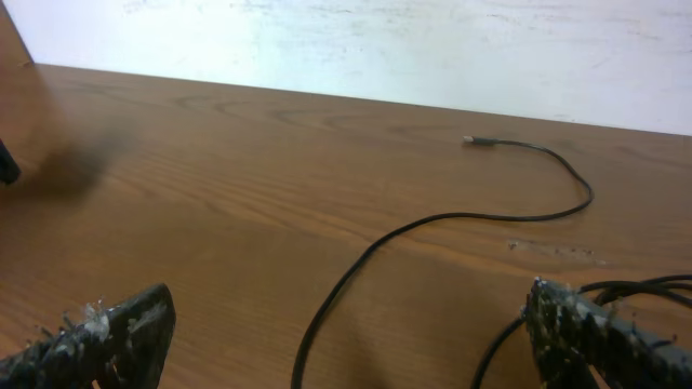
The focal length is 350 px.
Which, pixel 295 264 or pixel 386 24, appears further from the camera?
pixel 386 24

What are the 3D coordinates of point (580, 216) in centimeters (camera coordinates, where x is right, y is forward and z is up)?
(23.9, 35.1, -2.4)

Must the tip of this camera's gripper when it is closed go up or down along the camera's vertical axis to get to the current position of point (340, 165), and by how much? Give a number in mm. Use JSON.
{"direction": "up", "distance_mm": 68}

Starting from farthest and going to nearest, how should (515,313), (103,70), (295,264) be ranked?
1. (103,70)
2. (295,264)
3. (515,313)

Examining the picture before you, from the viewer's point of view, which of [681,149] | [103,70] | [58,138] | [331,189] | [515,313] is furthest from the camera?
[103,70]

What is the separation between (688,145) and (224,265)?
599 millimetres

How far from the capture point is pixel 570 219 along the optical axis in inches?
13.72

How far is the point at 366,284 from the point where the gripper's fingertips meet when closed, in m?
0.198

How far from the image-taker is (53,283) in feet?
0.961

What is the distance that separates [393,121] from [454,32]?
15.5cm

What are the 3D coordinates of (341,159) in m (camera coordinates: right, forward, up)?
(-0.002, 0.447, 0.043)

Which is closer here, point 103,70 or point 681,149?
point 681,149

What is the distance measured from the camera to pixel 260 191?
1.290 ft

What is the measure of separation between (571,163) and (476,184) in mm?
138

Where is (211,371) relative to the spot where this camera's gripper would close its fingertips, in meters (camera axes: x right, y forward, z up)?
(-0.087, 0.137, -0.084)

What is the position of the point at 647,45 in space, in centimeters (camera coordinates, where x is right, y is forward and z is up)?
(39.8, 45.5, 19.2)

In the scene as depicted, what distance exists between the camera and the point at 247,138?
0.497 meters

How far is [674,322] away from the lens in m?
0.255

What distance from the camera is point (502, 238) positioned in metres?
0.329

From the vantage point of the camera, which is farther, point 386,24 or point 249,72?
point 249,72

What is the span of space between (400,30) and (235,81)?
0.329 metres

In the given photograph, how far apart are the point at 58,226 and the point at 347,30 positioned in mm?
463

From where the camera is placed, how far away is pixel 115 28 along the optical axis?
0.697 meters

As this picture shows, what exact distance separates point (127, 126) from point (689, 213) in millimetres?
718

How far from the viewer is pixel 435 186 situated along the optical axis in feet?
1.307

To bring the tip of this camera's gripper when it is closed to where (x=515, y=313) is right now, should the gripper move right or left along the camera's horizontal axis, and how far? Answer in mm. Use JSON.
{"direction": "right", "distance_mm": 130}

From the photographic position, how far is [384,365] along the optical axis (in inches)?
9.19
